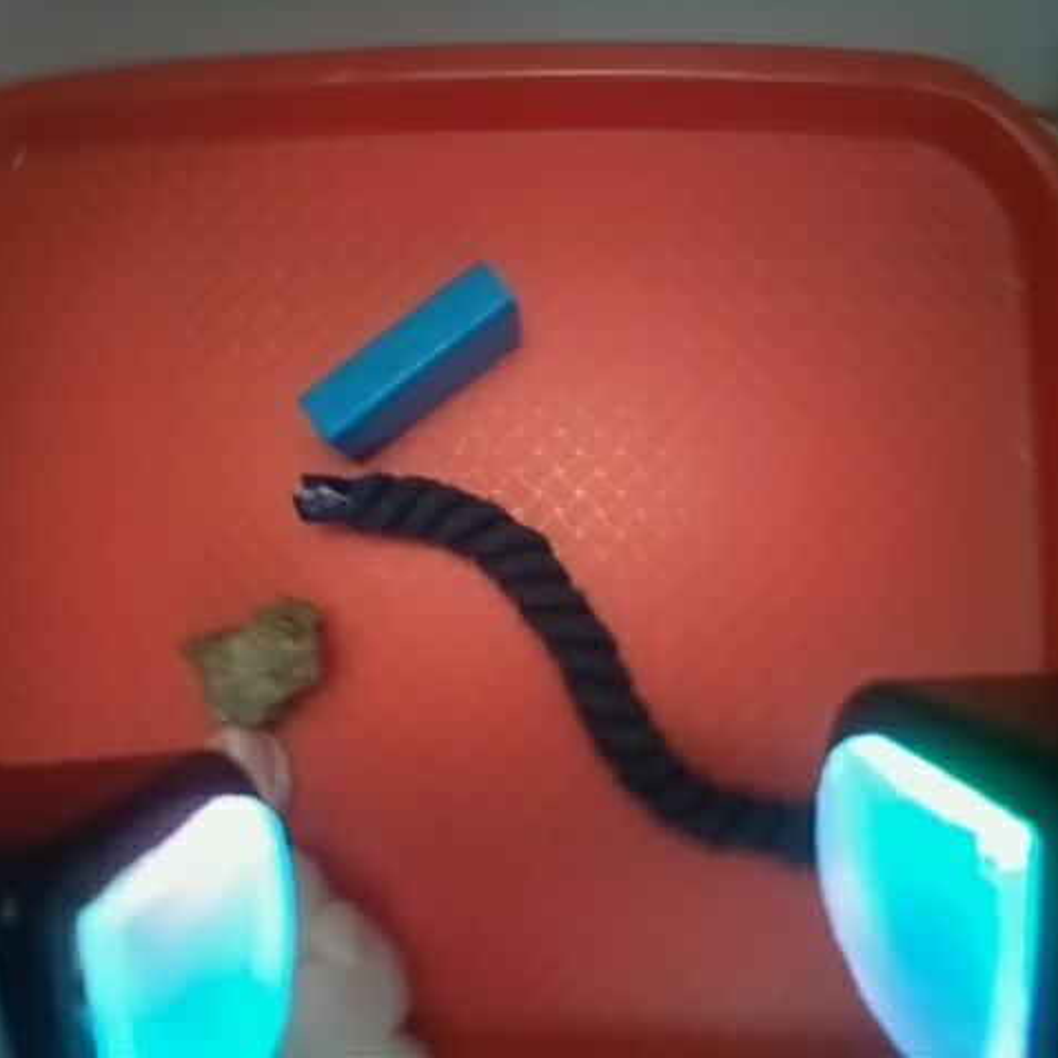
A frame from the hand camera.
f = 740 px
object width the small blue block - 1 inch
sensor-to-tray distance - 8 inches
